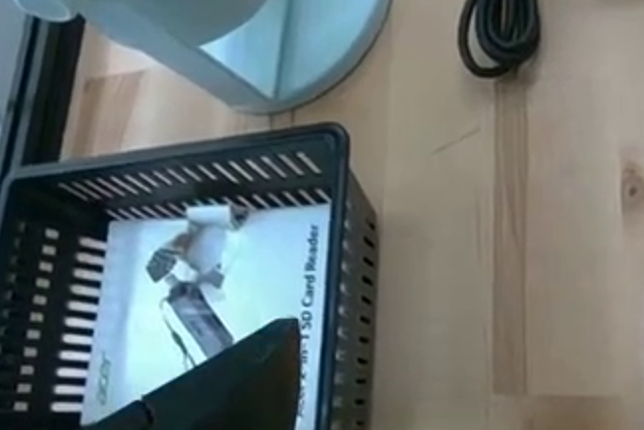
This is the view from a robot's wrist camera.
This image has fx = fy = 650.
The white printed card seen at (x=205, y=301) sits 15.9 cm from the gripper's fingertips.
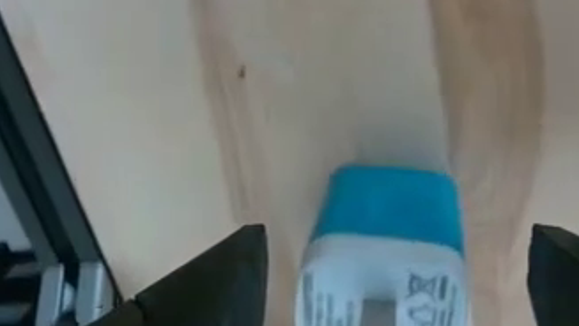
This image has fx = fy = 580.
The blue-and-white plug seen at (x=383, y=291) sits 0.9 cm from the gripper's fingertips.
